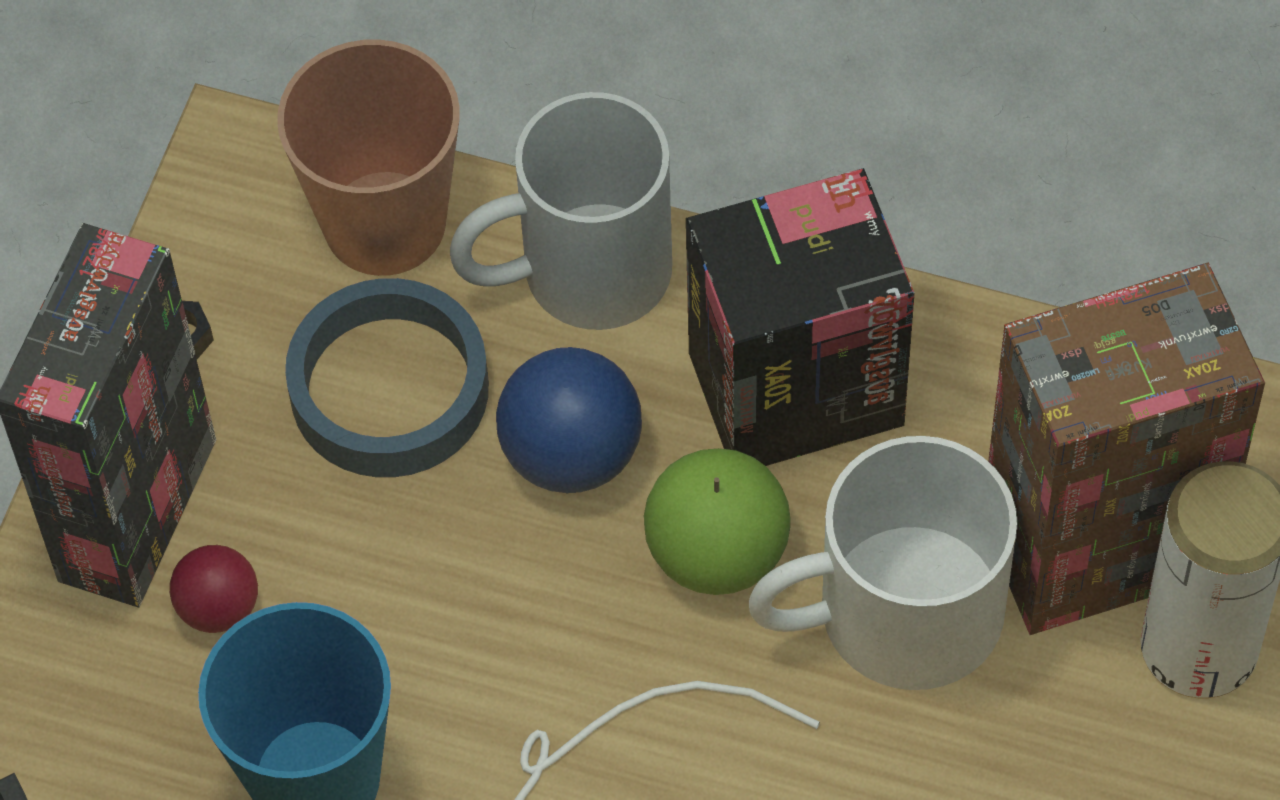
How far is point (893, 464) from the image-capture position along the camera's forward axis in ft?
5.720

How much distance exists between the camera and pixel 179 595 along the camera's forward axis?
5.778ft

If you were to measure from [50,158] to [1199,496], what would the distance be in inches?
51.15

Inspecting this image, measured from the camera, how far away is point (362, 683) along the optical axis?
67.44 inches

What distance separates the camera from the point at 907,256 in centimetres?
271.1

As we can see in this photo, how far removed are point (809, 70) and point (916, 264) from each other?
0.175m

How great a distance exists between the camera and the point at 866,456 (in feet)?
5.660

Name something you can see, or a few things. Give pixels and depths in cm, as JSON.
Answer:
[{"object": "ball", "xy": [568, 420], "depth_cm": 176.4}]

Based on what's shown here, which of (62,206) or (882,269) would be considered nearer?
(882,269)

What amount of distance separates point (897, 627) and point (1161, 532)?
4.89 inches

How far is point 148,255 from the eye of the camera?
1680mm

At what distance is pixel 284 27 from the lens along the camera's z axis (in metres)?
2.814

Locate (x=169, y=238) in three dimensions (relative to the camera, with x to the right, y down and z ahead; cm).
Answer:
(-22.5, -7.7, 188.8)

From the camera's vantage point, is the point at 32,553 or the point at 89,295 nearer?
the point at 89,295

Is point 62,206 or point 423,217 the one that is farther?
point 62,206

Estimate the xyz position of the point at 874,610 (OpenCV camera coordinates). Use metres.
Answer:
(0.102, 0.091, 1.707)

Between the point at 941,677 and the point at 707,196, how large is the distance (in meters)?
1.019

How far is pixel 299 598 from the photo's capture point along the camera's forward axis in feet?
5.887
